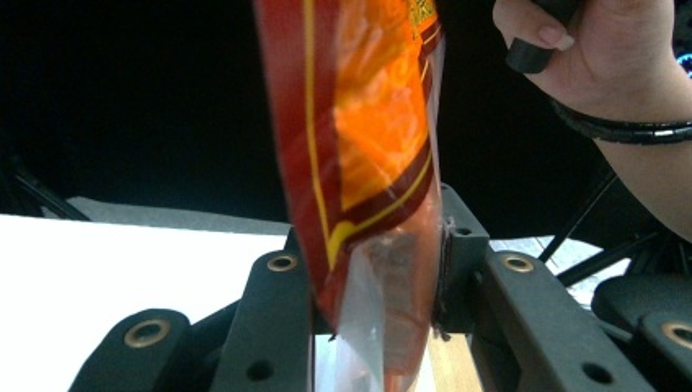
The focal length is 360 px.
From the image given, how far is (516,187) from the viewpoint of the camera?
1.022m

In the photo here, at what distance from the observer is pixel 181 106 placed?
2.911 ft

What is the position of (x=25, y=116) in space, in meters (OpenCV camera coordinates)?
(-0.903, -0.225, 0.991)

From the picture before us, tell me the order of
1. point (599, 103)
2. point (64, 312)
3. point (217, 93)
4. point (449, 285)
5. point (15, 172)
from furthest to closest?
point (15, 172) > point (217, 93) > point (64, 312) > point (599, 103) > point (449, 285)

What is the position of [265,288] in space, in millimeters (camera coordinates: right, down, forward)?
(-15, 17, 66)

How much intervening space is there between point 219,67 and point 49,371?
73.9 cm

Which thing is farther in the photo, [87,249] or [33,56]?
[33,56]

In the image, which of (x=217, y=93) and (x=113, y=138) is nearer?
(x=217, y=93)

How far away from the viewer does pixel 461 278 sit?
0.076 m

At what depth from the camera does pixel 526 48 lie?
207mm

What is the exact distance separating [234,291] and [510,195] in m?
0.938

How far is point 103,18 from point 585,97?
39.62 inches

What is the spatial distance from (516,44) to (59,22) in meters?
1.071

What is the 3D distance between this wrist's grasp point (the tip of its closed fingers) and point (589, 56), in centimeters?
18.2

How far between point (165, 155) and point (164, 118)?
10.8 centimetres

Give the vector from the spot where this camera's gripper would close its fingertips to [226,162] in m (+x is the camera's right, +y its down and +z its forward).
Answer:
(-0.328, -0.098, 0.825)

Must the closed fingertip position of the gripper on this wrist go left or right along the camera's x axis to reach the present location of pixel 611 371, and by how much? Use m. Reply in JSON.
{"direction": "right", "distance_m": 0.024}

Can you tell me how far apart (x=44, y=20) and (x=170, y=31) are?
330 millimetres

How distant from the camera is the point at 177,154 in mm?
953

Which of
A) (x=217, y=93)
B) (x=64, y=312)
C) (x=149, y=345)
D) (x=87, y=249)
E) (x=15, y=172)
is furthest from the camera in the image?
(x=15, y=172)

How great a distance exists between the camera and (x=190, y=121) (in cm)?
90.1

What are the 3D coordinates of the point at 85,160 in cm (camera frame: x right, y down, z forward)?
(-76.2, -10.5, 102.9)

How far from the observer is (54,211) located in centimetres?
112.9

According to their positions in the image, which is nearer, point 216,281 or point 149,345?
point 149,345

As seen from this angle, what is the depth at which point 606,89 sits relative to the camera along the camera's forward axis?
0.217 m

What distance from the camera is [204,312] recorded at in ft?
0.914

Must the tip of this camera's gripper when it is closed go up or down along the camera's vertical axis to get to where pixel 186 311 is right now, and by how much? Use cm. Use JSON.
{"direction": "down", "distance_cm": 8.3}
